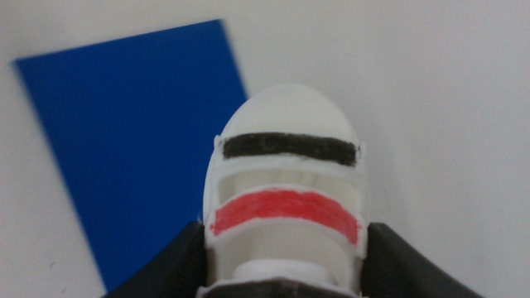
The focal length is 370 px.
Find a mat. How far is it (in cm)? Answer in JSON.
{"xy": [124, 141], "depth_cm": 18.9}
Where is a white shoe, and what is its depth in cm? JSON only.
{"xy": [285, 190], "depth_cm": 10.4}
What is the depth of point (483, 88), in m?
0.282
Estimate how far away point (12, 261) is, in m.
0.173
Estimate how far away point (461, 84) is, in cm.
27.4
